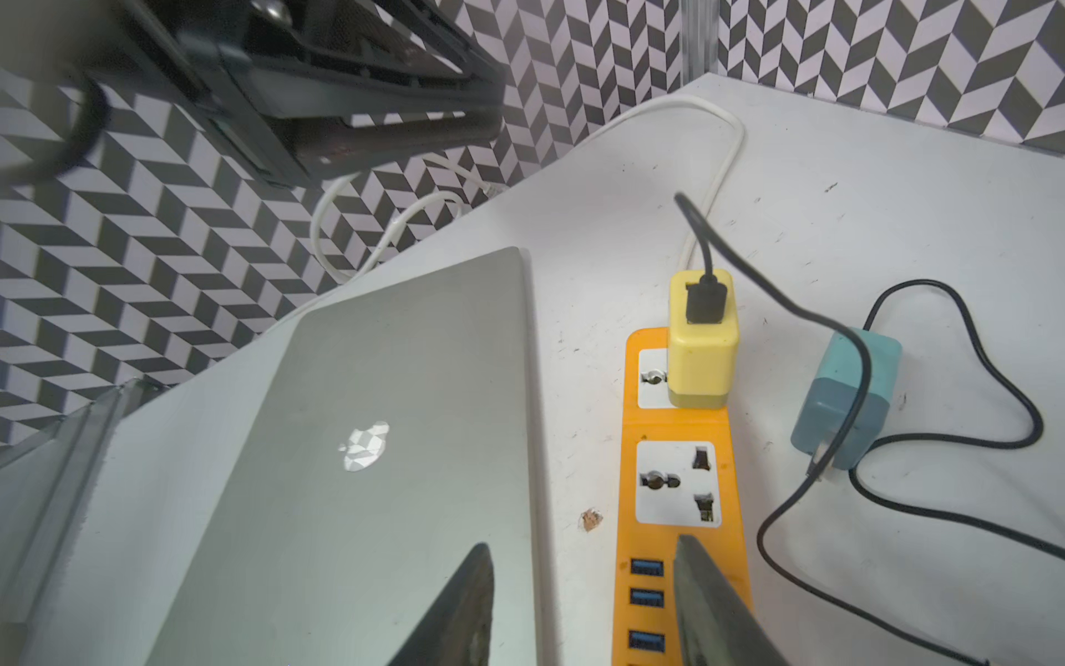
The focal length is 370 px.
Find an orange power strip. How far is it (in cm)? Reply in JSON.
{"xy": [674, 442], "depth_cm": 16.3}
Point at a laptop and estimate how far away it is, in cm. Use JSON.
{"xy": [379, 477], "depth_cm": 22.3}
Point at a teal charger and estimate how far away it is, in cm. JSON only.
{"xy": [830, 396], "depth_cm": 15.3}
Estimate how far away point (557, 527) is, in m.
0.184
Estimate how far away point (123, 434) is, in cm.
35.8
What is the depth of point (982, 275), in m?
0.214
